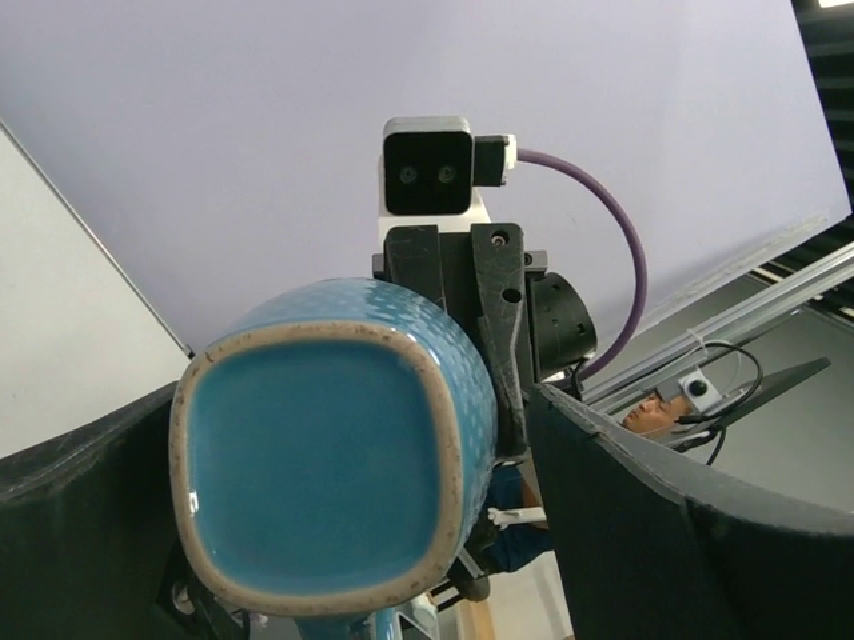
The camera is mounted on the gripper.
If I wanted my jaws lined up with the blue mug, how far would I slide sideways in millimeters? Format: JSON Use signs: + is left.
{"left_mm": 3}
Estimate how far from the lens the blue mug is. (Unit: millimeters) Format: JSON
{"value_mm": 98}
